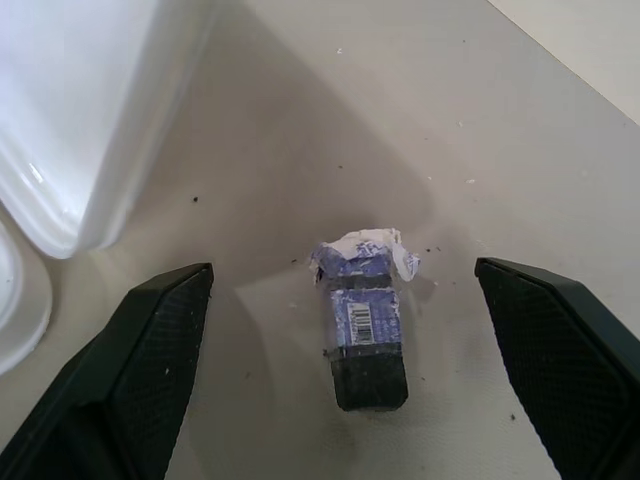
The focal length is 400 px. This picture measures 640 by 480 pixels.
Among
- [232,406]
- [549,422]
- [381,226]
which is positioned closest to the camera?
[549,422]

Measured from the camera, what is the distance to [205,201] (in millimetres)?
112

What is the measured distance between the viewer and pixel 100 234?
0.10 metres

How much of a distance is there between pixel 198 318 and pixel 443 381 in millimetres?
66

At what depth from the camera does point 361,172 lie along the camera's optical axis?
5.07 inches

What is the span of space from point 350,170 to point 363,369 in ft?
0.21

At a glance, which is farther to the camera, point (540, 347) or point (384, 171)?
point (384, 171)

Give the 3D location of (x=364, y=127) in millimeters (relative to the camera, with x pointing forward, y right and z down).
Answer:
(138, 17, -39)

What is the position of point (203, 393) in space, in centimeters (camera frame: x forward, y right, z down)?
(9.3, -2.6, 3.6)

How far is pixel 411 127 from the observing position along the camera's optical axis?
14.2 cm

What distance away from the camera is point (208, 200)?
0.367 feet

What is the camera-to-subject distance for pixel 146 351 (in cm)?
6.4

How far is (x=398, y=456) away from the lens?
0.10 metres

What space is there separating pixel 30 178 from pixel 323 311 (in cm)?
7.9

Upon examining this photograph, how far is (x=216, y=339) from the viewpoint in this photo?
0.10 m

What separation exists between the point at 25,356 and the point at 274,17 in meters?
0.14

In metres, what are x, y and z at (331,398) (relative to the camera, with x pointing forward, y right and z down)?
(0.099, 0.004, 0.040)

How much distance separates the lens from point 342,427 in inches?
3.79

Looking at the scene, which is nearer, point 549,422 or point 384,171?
point 549,422

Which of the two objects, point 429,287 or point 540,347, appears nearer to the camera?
point 540,347

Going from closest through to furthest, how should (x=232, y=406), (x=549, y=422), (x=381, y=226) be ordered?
1. (x=549, y=422)
2. (x=232, y=406)
3. (x=381, y=226)

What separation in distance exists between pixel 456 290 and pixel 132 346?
0.09 meters
